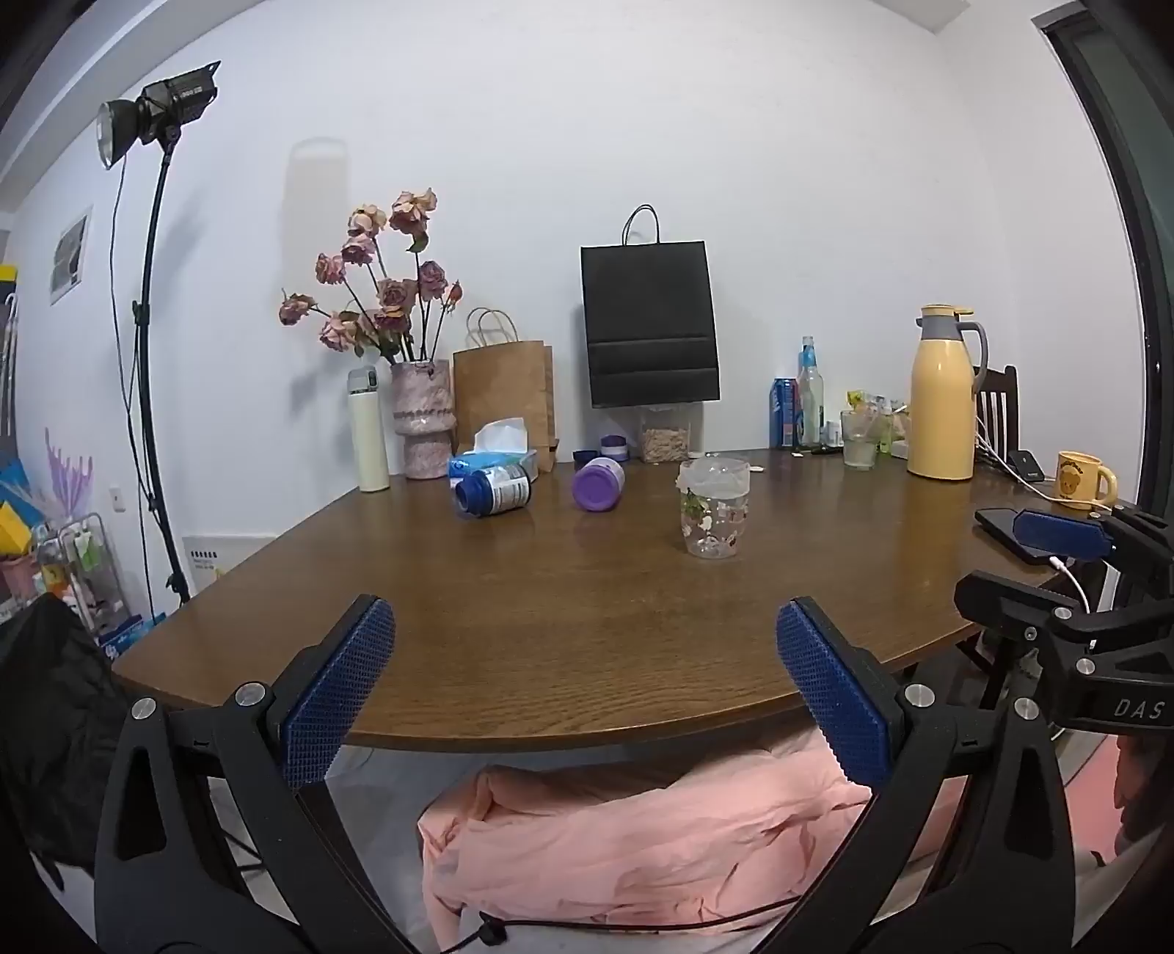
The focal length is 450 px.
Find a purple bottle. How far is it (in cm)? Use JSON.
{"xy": [596, 488], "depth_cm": 59.7}
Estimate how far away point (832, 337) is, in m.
0.970
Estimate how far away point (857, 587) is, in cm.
33.3
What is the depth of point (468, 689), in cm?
25.3
